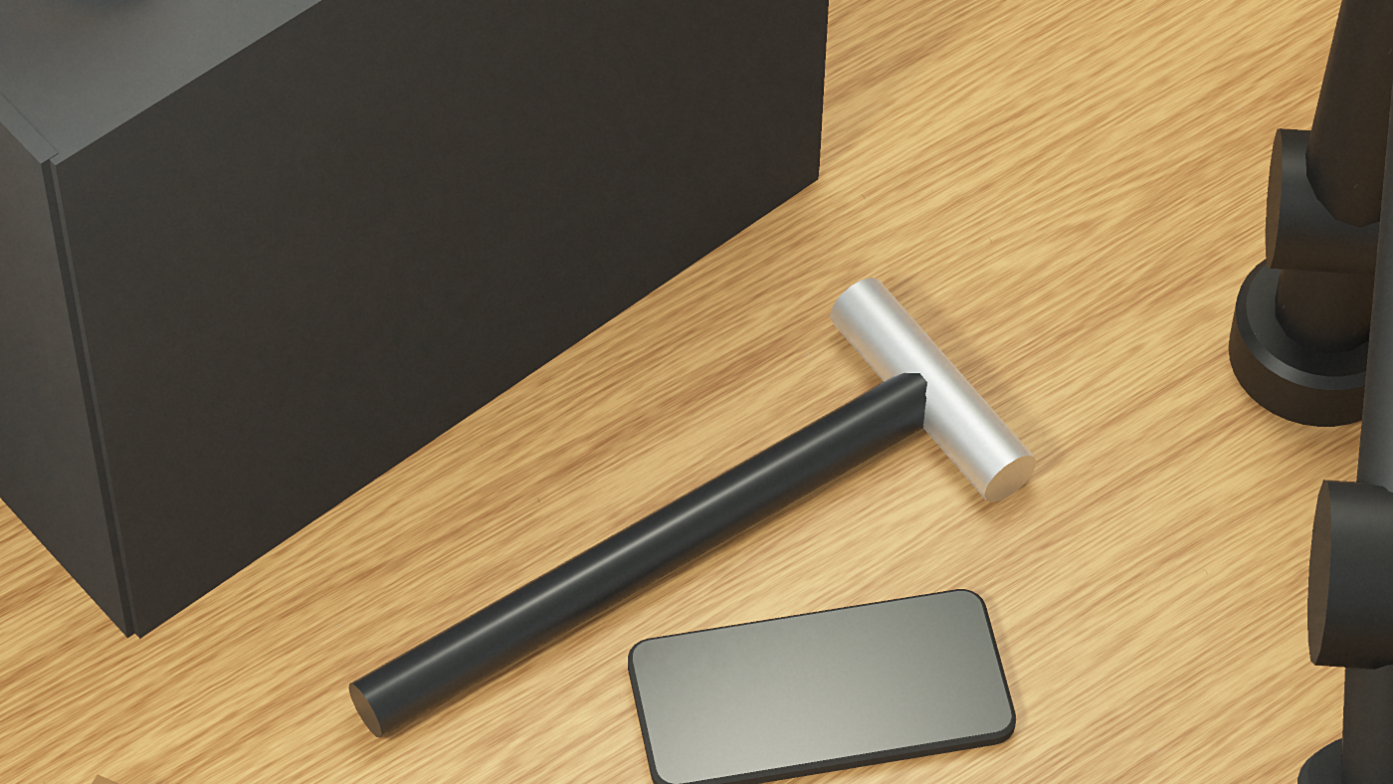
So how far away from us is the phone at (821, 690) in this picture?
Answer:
1.74 metres
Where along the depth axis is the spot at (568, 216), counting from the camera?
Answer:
1.77 metres
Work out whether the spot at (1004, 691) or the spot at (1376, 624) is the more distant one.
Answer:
the spot at (1004, 691)
